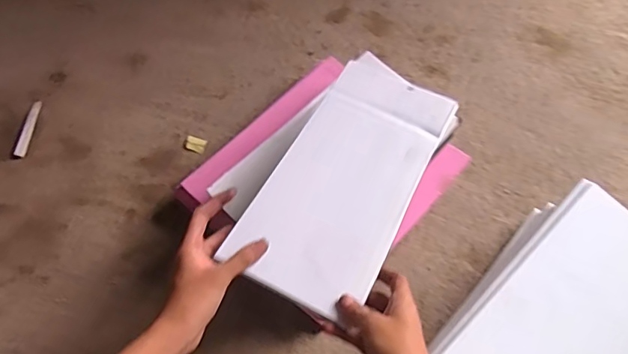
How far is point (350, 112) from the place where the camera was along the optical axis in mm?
537

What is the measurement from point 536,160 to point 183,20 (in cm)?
59.2

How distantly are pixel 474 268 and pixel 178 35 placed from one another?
566 millimetres

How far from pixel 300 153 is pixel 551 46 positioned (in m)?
0.553

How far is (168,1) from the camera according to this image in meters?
0.814

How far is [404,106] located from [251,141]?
205 mm

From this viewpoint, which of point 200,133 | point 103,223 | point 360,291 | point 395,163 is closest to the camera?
point 360,291

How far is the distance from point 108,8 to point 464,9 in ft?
1.971

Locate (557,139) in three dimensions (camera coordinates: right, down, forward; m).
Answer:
(0.367, -0.056, 0.738)

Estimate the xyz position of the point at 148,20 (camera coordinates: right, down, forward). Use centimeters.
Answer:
(-26.8, -25.3, 79.3)

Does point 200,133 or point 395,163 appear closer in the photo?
point 395,163

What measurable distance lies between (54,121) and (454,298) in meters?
0.596

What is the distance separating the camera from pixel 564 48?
817 millimetres

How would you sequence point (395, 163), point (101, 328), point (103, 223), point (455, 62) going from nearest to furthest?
point (395, 163), point (101, 328), point (103, 223), point (455, 62)

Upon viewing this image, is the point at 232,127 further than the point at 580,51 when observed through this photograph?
No

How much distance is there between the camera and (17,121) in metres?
0.680

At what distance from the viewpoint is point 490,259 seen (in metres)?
0.645

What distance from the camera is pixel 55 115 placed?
692 mm

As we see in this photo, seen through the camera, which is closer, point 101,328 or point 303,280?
point 303,280

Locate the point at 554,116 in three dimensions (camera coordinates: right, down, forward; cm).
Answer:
(37.3, -9.3, 75.7)

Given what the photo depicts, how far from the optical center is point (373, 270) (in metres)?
0.452

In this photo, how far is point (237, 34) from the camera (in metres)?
0.792

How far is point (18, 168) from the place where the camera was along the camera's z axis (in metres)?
0.654
